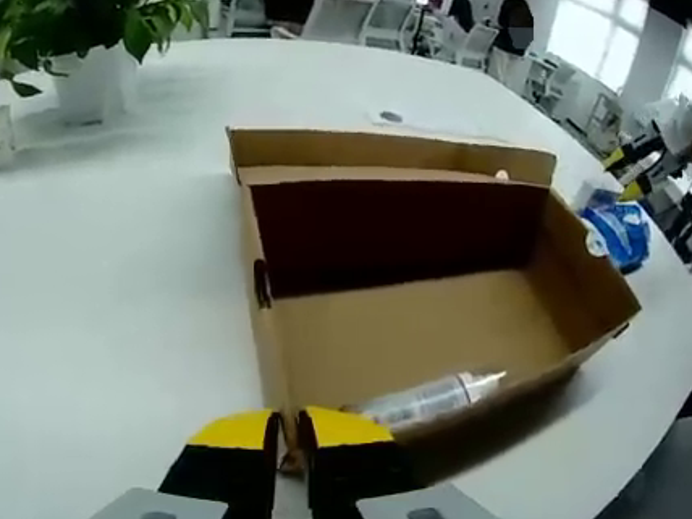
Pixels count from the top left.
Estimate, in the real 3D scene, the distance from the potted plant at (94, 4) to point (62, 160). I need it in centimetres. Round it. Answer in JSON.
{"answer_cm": 21}
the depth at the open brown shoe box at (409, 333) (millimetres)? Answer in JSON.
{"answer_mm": 253}
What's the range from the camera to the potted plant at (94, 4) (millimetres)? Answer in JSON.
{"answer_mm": 234}
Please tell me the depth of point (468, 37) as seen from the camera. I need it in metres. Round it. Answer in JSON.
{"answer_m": 2.47}
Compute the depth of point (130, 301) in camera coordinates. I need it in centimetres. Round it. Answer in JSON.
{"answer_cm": 22}
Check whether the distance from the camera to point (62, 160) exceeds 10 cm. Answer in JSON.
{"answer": true}
